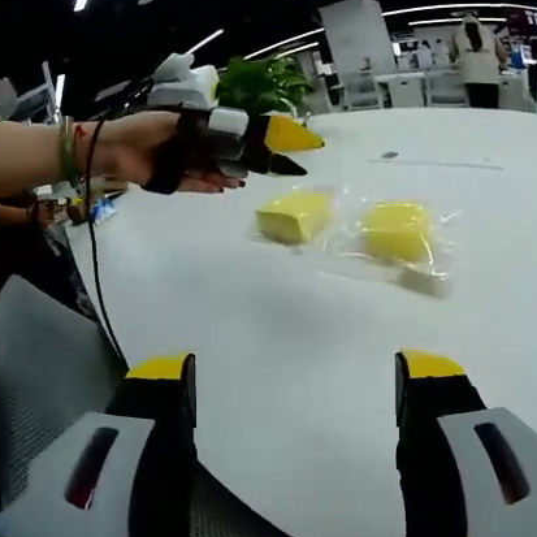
The true width of the squarish yellow silicone block at x=294, y=217 is 10.3 cm.
In this photo, of the squarish yellow silicone block at x=294, y=217 and the potted plant, the one closer to the camera is the squarish yellow silicone block.
Measured in 3D, the distance from the potted plant at x=264, y=85 to the squarish yellow silicone block at x=294, y=217 is 56.3 cm.
